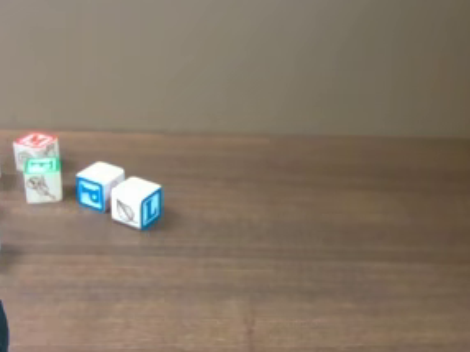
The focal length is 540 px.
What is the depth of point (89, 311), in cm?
35.8
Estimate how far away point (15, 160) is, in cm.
50.8
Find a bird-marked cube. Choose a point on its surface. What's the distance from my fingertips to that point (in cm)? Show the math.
Where the fingertips would meet: at (262, 335), depth ≈ 9.5 cm
Bird-marked cube: at (99, 176), depth ≈ 46.8 cm
Forward = object depth − fingertip depth = 46.8 − 9.5 = 37.3 cm
Right of the fingertips ≈ -14.4 cm
Down from the fingertips ≈ -0.2 cm
Total distance = √(forward² + right² + down²) = √(37.3² + (-14.4)² + (-0.2)²) = 40.0 cm
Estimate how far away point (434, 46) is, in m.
0.63
